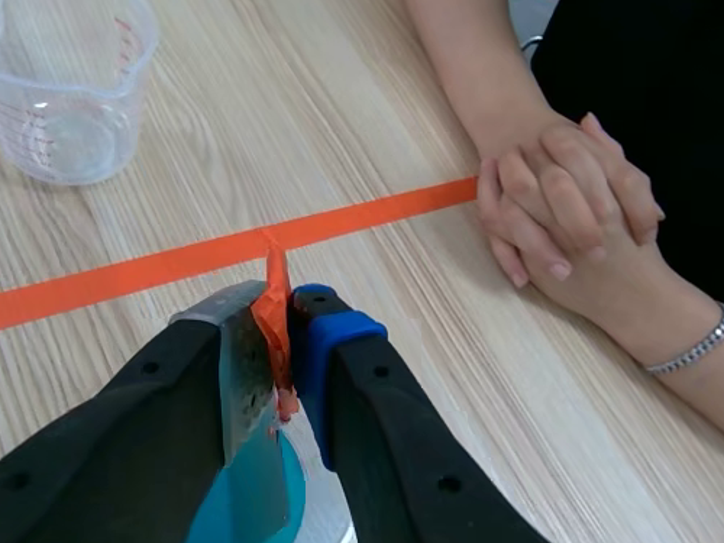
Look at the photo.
The surface at x=523, y=262 appears at a camera distance of 0.386 m.
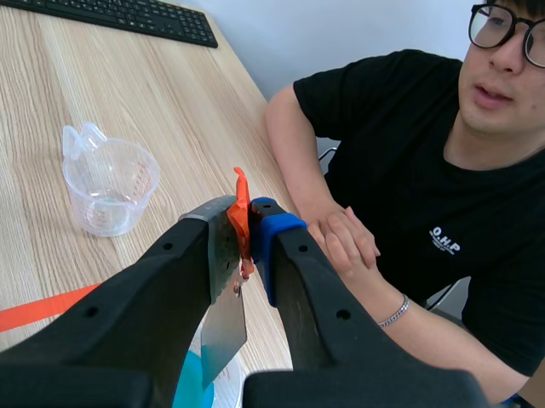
The plate at pixel x=227, y=388 appears at a camera distance of 0.337 m.
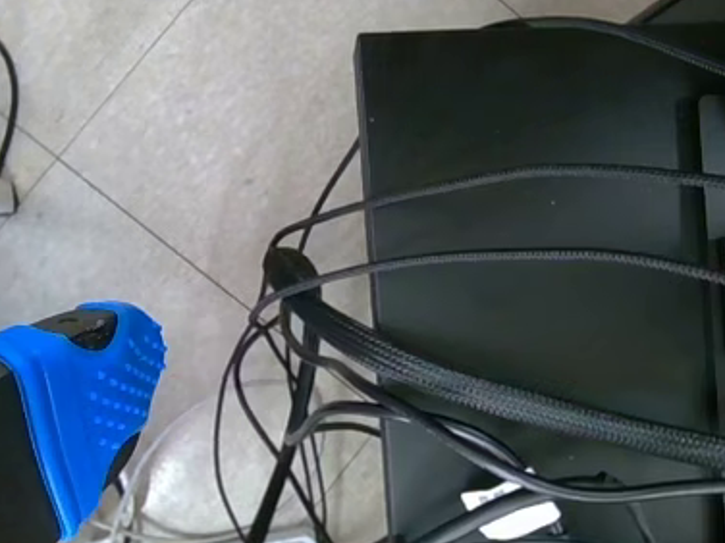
The black stand at pixel x=546, y=210 appears at a camera distance of 0.351 m.
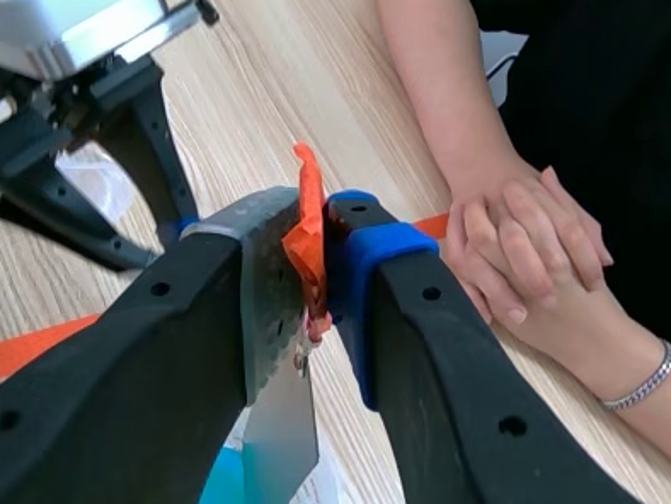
The surface at x=523, y=322 appears at a camera distance of 0.480 m.
